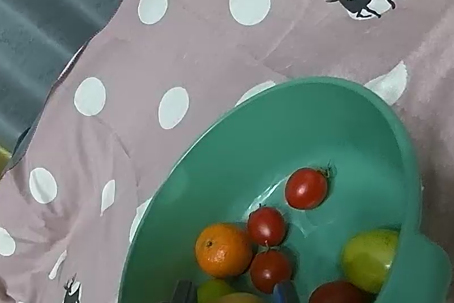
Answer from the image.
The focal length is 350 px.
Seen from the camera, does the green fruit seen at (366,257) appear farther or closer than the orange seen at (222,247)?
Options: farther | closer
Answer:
closer
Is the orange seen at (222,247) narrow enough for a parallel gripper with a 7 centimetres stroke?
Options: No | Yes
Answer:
Yes
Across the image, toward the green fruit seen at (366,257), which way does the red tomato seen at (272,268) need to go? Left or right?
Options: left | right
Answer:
right
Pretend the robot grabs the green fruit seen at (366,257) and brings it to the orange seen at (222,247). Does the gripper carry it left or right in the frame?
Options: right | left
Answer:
left
